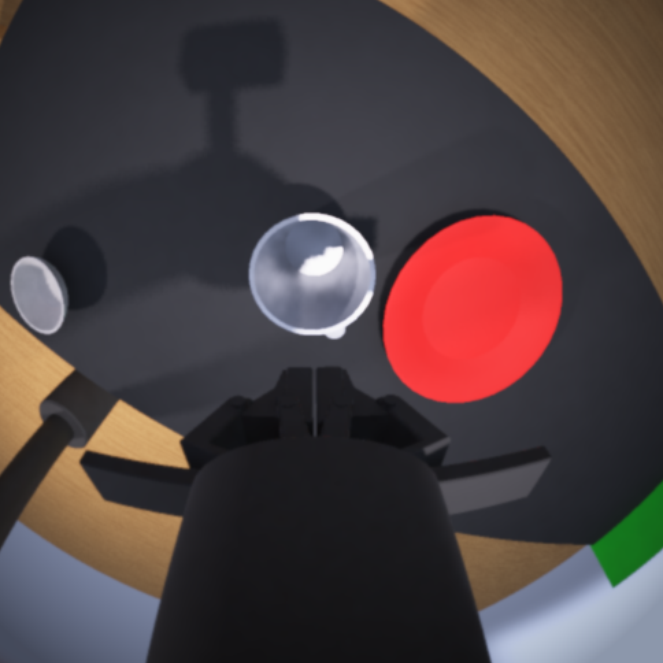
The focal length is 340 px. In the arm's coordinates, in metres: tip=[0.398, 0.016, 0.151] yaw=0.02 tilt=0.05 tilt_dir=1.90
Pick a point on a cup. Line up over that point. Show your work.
Cup: at (311, 274)
Spot straight below the gripper: (316, 262)
Gap right in the image ≈ -0.004 m
Gap up in the image ≈ -0.011 m
Image right, in the arm's axes = (cos(yaw), sin(yaw)) = (cos(0.02), sin(0.02)) = (1.000, 0.020)
Image up, in the arm's axes = (-sin(yaw), cos(yaw)) = (-0.020, 1.000)
Move = gap right · image right + gap up · image up = -0.004 · (1.000, 0.020) + (-0.011) · (-0.020, 1.000) = (-0.004, -0.011) m
Target = tip + move = (0.398, 0.016) + (-0.004, -0.011) = (0.394, 0.005) m
Length of the move = √((-0.004)² + (-0.011)²) = 0.012 m
Lined up before the move (within 0.02 m)? 0.012 < 0.02, so yes
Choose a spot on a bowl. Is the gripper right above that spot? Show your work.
Bowl: at (39, 293)
Spot straight below the gripper: (316, 262)
Gap right in the image ≈ -0.327 m
Gap up in the image ≈ -0.030 m
Image right, in the arm's axes = (cos(yaw), sin(yaw)) = (cos(0.02), sin(0.02)) = (1.000, 0.020)
Image up, in the arm's axes = (-sin(yaw), cos(yaw)) = (-0.020, 1.000)
Move = gap right · image right + gap up · image up = -0.327 · (1.000, 0.020) + (-0.030) · (-0.020, 1.000) = (-0.326, -0.037) m
Target = tip + move = (0.398, 0.016) + (-0.326, -0.037) = (0.072, -0.021) m
Length of the move = √((-0.326)² + (-0.037)²) = 0.328 m
Lined up (within 0.02 m)? 0.328 ≥ 0.02, so no
